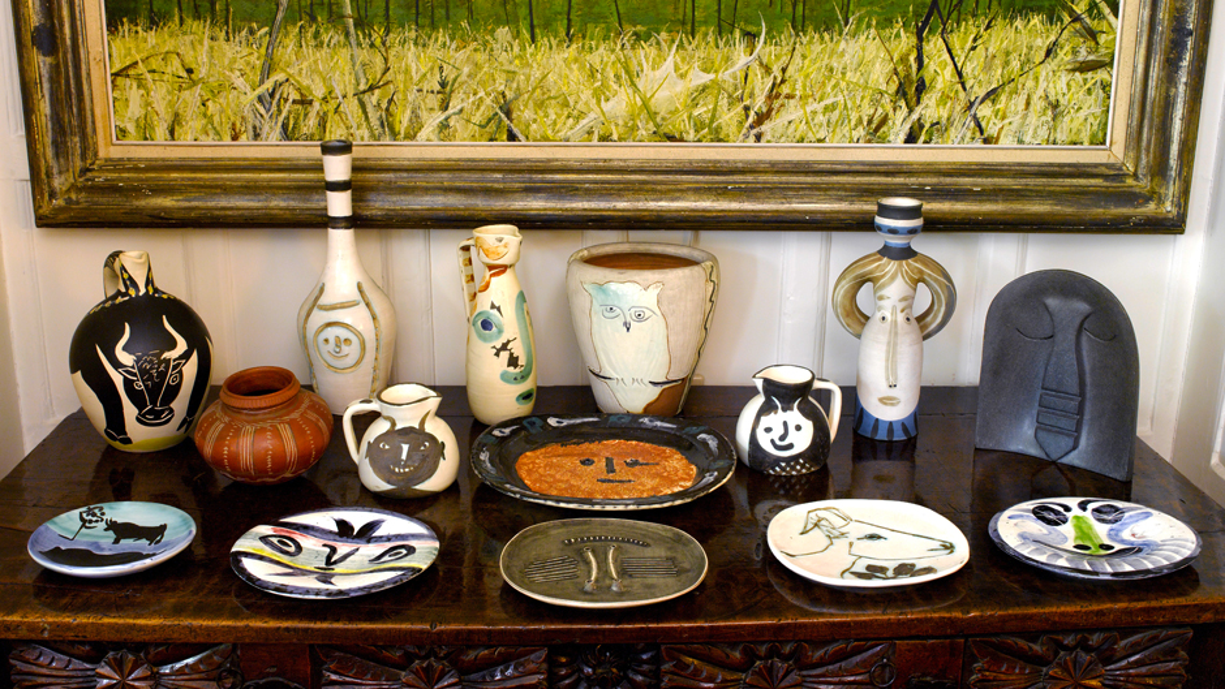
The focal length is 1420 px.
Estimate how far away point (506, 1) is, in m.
2.213
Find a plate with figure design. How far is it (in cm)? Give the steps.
Location: (602, 461)
Endpoints: (472, 459), (735, 464)
Size in the image = √((735 - 472)² + (464 - 459)²) = 263 px
Real size ≈ 38.2 cm
Depth = focal length · real size / size in the image = 1420 · 38.2 / 263 = 206.3 cm
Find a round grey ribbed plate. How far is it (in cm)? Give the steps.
Location: (604, 563)
Endpoints: (502, 563), (705, 563)
Size in the image = 705 - 502 = 203 px
Real size ≈ 26.0 cm
Depth = focal length · real size / size in the image = 1420 · 26.0 / 203 = 181.9 cm
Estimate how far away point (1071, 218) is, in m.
2.280
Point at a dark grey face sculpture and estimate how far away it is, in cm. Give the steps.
Location: (1061, 374)
Endpoints: (1035, 272), (1082, 468)
Size in the image = √((1082 - 1035)² + (468 - 272)²) = 202 px
Real size ≈ 29.4 cm
Depth = focal length · real size / size in the image = 1420 · 29.4 / 202 = 206.7 cm
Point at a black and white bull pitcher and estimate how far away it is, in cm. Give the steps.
Location: (141, 358)
Endpoints: (128, 252), (151, 449)
Size in the image = √((151 - 128)² + (449 - 252)²) = 198 px
Real size ≈ 29.0 cm
Depth = focal length · real size / size in the image = 1420 · 29.0 / 198 = 208.0 cm
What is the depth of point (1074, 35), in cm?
224.8
